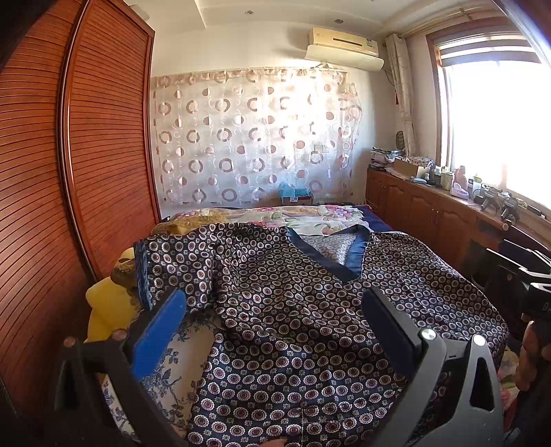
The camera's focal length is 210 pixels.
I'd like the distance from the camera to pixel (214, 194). 214.2 centimeters
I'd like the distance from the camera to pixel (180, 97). 168.8 centimeters
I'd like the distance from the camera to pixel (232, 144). 197.0 centimeters
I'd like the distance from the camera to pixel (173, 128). 180.5 centimeters
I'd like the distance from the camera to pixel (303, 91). 182.1 centimeters
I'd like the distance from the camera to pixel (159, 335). 7.4 centimeters
